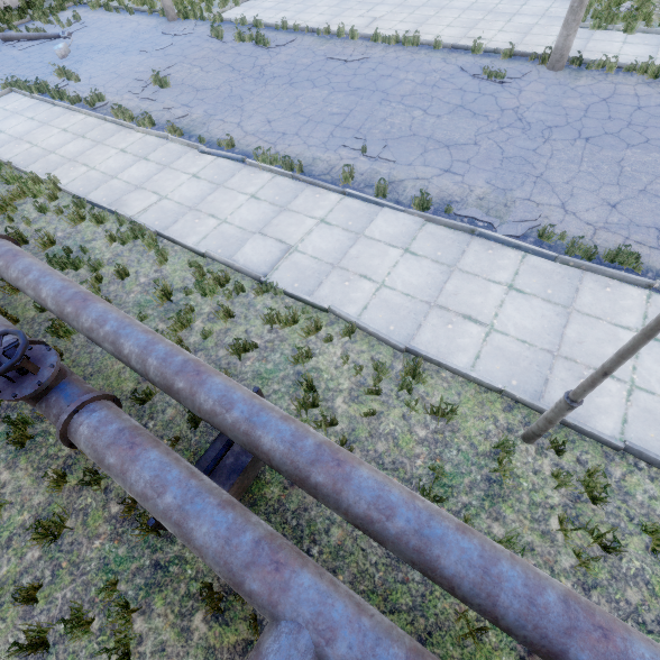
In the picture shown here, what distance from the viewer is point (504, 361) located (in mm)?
5549

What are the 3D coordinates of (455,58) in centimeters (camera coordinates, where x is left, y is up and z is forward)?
(-423, 918, 1196)

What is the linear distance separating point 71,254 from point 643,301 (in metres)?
11.1

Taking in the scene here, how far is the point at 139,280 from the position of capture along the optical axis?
23.6ft

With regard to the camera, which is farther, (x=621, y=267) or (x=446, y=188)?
(x=446, y=188)

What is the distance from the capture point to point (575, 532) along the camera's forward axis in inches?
168

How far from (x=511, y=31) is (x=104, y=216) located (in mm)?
15139

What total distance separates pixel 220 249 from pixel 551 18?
15.7 m

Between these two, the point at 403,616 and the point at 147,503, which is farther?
the point at 403,616

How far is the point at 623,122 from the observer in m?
8.97

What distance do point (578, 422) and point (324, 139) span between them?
877 centimetres

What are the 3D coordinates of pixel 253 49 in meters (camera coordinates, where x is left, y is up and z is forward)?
(3.06, 11.17, 14.03)

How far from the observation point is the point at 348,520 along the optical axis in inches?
140

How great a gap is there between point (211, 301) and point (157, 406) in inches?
82.4

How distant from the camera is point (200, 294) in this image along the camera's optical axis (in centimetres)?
671

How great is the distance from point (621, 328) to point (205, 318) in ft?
22.7

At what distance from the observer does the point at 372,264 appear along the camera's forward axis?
273 inches

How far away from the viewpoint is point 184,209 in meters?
8.42

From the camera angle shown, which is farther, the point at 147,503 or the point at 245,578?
the point at 147,503

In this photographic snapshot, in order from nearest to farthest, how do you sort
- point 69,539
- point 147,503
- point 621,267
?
point 147,503 → point 69,539 → point 621,267

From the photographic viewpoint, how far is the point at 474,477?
15.3 ft

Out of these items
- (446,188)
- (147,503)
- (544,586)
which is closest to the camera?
(544,586)

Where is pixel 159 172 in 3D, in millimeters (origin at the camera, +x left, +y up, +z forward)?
(4531, 4215, 9446)
